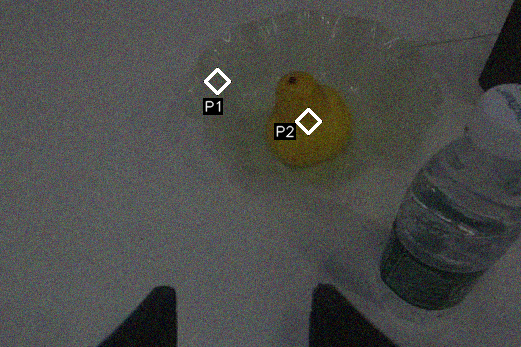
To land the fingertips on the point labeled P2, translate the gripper 5.6 cm right, 0.4 cm up and 25.9 cm forward.
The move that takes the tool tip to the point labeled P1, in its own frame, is 2.2 cm left, 2.7 cm up and 34.4 cm forward.
